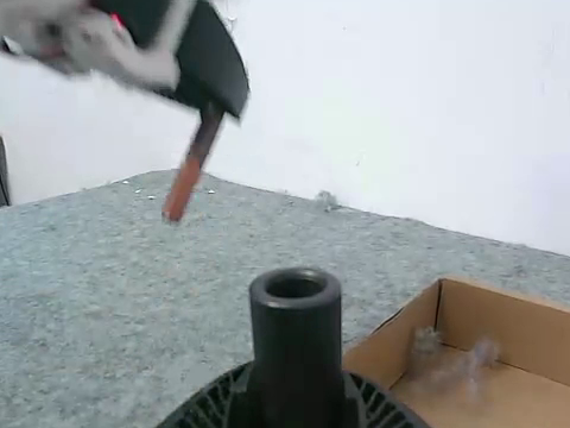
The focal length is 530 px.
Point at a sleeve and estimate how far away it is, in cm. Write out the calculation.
Position in the image: (297, 334)
Edges: (253, 360), (341, 359)
Apparent size = √((341 − 253)² + (360 − 359)²) = 88 px
Physical size ≈ 1.8 cm
Depth = focal length × physical size ÷ apparent size = 530 × 1.8 ÷ 88 = 10.8 cm
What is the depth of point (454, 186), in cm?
50.0
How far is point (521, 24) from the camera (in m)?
0.418
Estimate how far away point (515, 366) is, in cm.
29.4
